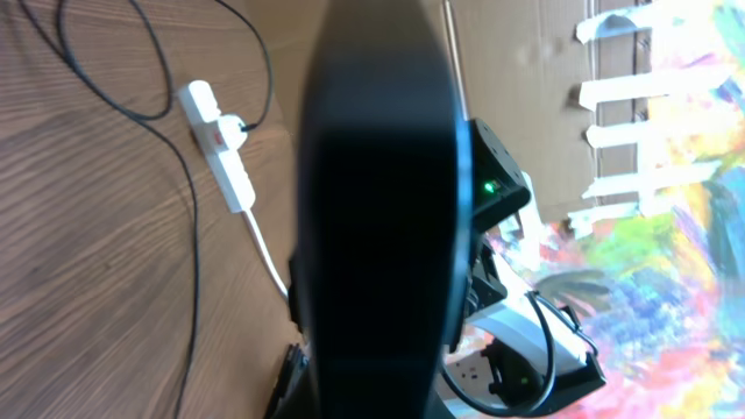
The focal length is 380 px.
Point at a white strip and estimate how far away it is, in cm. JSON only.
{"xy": [679, 175], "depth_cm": 97.4}
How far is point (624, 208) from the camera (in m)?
1.021
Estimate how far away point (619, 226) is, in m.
1.046
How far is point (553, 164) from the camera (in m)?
0.976
